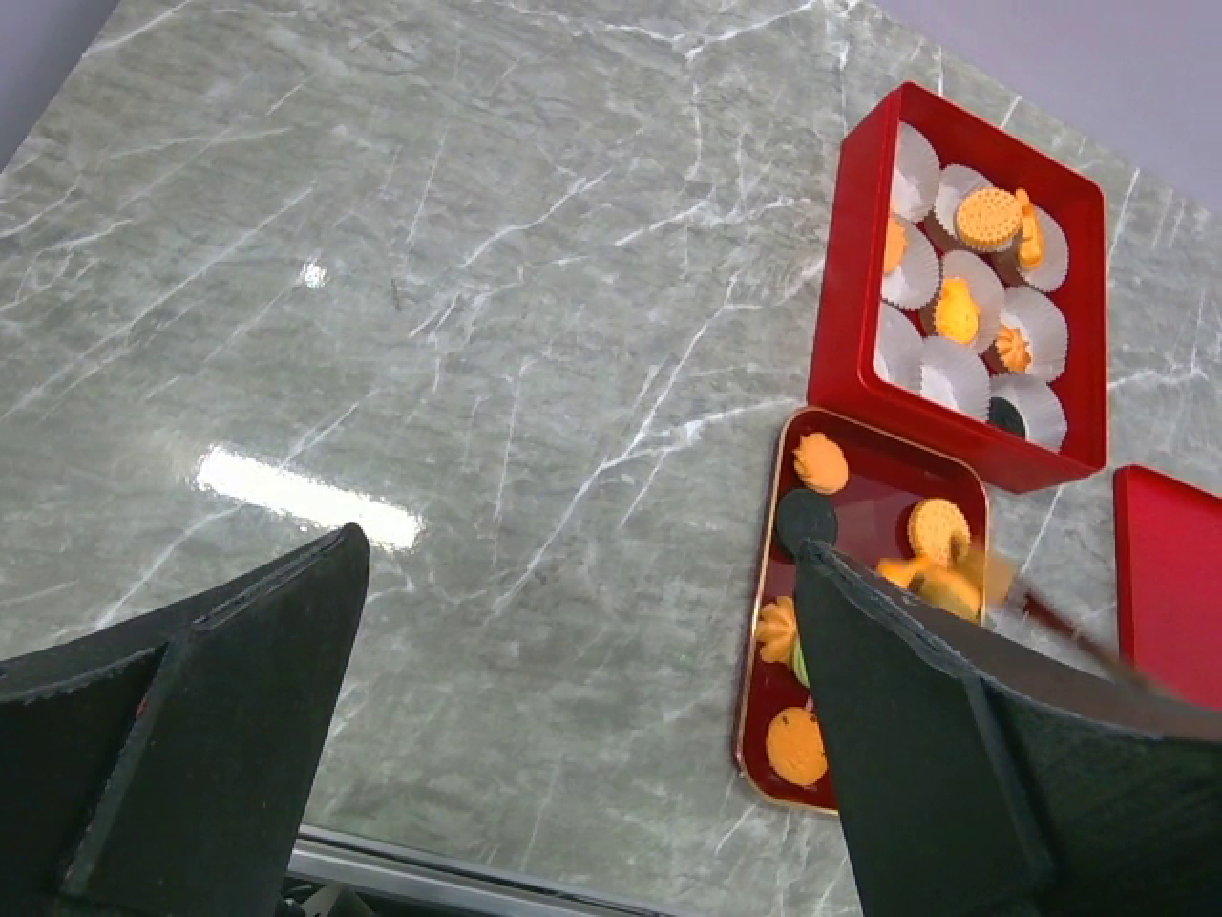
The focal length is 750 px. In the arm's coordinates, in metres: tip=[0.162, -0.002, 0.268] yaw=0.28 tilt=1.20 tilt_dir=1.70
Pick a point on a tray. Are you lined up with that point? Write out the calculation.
Tray: pixel (846, 383)
Going straight down, the gripper lands at: (413, 632)
Gap right in the picture: about 0.244 m
Gap up in the picture: about 0.159 m
Picture right, in the arm's axes = (cos(yaw), sin(yaw)) = (cos(0.28), sin(0.28)) = (0.961, 0.276)
Picture up, in the arm's axes = (-sin(yaw), cos(yaw)) = (-0.276, 0.961)
Move = gap right * picture right + gap up * picture up = 0.244 * (0.961, 0.276) + 0.159 * (-0.276, 0.961) = (0.191, 0.220) m
Goal = tip + move = (0.162, -0.002) + (0.191, 0.220) = (0.353, 0.218) m
Distance to move = sqrt(0.191^2 + 0.220^2) = 0.291 m
Lined up (within 0.02 m)? 0.291 >= 0.02, so no
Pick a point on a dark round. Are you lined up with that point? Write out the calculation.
Dark round: pixel (804, 511)
Going straight down, the gripper lands at: (413, 632)
Gap right in the picture: about 0.227 m
Gap up in the picture: about 0.080 m
Picture right, in the arm's axes = (cos(yaw), sin(yaw)) = (cos(0.28), sin(0.28)) = (0.961, 0.276)
Picture up, in the arm's axes = (-sin(yaw), cos(yaw)) = (-0.276, 0.961)
Move = gap right * picture right + gap up * picture up = 0.227 * (0.961, 0.276) + 0.080 * (-0.276, 0.961) = (0.196, 0.140) m
Goal = tip + move = (0.162, -0.002) + (0.196, 0.140) = (0.358, 0.138) m
Distance to move = sqrt(0.196^2 + 0.140^2) = 0.241 m
Lined up (within 0.02 m)? 0.241 >= 0.02, so no
